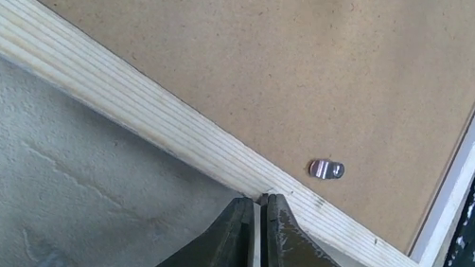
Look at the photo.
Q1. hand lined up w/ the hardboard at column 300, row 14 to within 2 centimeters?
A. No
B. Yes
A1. A

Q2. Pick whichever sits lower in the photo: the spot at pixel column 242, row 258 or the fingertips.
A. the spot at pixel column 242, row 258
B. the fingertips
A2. A

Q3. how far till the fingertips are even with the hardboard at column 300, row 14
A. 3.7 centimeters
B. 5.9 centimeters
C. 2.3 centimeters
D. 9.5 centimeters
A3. B

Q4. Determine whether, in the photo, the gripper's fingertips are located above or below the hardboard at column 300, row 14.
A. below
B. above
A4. A

